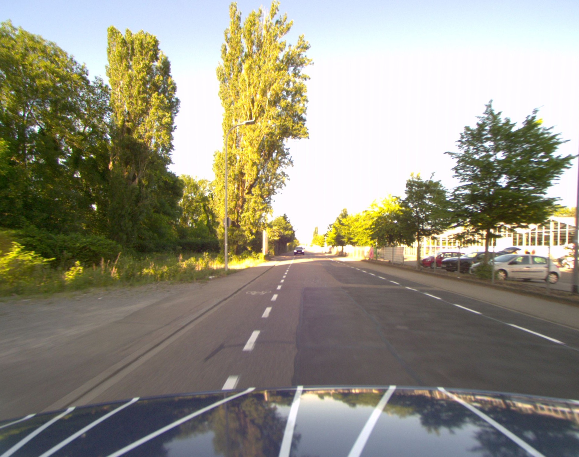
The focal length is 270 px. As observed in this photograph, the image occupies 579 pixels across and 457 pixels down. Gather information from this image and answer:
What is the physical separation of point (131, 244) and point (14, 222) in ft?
39.9

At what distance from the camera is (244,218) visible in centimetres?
2956

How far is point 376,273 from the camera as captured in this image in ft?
58.3

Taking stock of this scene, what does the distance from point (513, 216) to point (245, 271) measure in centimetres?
1503

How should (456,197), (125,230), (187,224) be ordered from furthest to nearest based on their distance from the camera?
1. (187,224)
2. (125,230)
3. (456,197)

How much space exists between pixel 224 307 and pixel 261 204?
21654 mm

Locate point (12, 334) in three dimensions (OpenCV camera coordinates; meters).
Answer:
(-5.38, 2.07, 5.41)

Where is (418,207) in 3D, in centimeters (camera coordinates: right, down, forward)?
(874, -140, 1833)

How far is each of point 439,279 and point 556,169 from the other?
6.97m

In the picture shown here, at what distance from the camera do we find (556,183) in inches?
405

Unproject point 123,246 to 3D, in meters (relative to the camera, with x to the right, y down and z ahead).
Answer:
(-18.86, 2.19, 32.04)

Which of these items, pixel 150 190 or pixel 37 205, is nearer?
pixel 37 205

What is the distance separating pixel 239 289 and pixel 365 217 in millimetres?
26252

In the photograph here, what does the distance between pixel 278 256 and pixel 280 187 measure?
14.2m

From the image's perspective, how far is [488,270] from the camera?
12155 mm

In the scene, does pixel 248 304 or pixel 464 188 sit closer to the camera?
pixel 248 304

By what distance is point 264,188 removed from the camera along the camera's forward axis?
2980cm

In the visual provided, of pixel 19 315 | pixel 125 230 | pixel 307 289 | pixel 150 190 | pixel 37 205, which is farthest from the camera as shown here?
pixel 150 190

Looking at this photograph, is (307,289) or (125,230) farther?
(125,230)

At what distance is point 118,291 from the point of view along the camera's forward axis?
10.5m

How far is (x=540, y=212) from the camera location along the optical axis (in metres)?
10.3

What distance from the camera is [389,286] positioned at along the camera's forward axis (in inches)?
457

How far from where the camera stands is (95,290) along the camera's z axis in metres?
10.4
